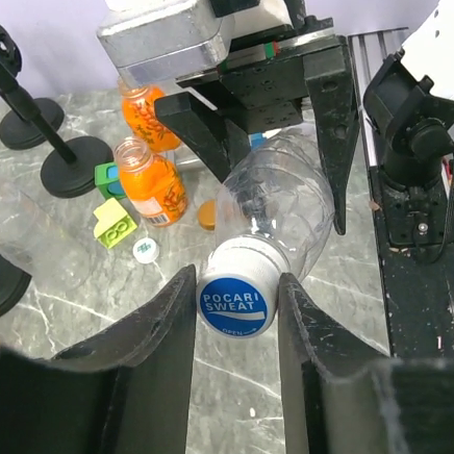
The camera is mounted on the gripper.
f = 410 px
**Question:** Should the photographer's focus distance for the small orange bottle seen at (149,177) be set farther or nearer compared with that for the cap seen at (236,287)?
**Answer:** farther

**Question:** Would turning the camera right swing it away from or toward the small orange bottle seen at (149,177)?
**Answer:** away from

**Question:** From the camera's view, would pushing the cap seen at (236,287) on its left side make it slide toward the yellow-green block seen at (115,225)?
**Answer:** no

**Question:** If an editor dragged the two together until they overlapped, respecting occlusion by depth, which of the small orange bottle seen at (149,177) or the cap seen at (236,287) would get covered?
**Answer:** the small orange bottle

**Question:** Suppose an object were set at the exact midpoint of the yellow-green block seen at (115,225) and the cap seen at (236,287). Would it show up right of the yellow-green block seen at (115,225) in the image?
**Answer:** yes

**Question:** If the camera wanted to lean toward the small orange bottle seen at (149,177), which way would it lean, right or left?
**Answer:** left

